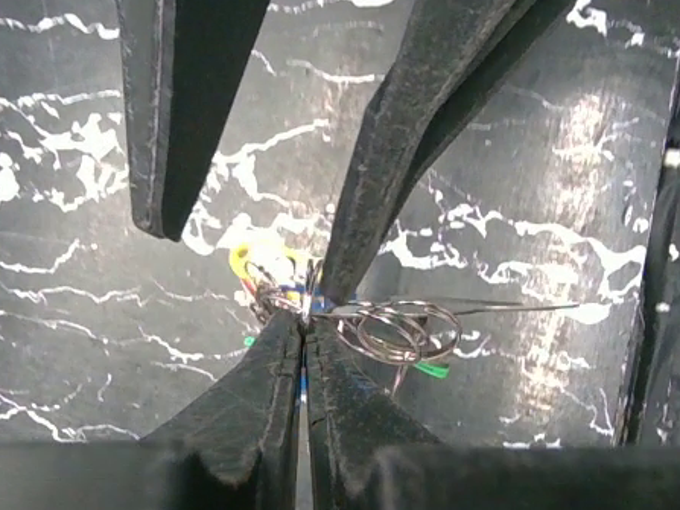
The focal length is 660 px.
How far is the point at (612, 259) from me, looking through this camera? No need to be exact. 30 cm
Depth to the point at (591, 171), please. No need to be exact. 31 cm
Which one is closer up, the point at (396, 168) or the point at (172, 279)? the point at (396, 168)
